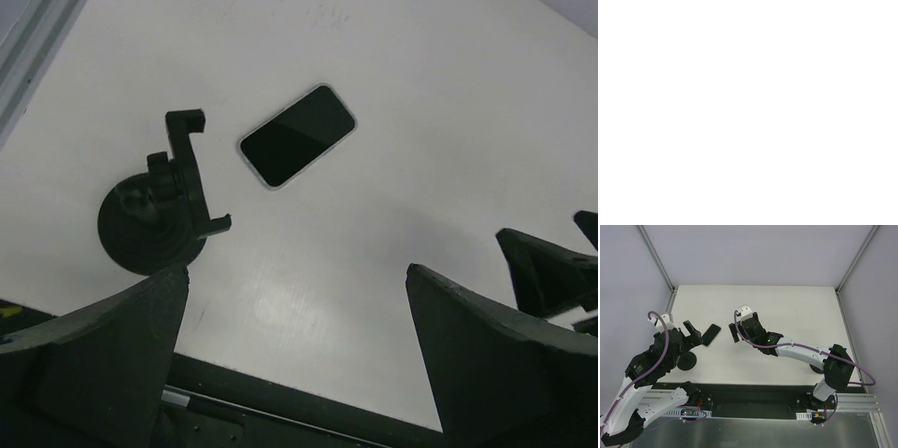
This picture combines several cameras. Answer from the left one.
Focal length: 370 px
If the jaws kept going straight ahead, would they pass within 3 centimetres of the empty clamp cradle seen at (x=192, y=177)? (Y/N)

N

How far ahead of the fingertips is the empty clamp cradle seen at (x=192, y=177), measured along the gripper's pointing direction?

Roughly 7.3 centimetres

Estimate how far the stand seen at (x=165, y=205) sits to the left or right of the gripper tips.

8.2 centimetres left

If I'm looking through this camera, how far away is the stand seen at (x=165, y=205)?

Roughly 22.4 centimetres

